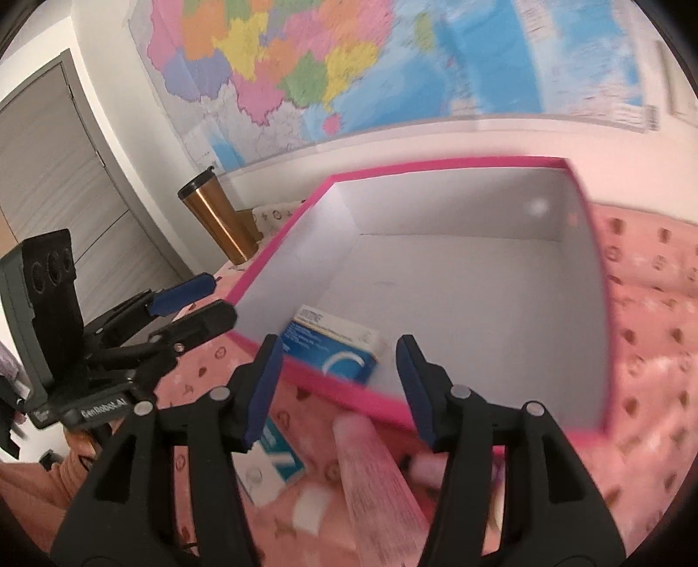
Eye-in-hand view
deeper object, the blue-and-white carton at column 336, row 349 vs point column 138, row 190:
Point column 138, row 190.
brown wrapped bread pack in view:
False.
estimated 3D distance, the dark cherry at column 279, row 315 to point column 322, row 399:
Not found.
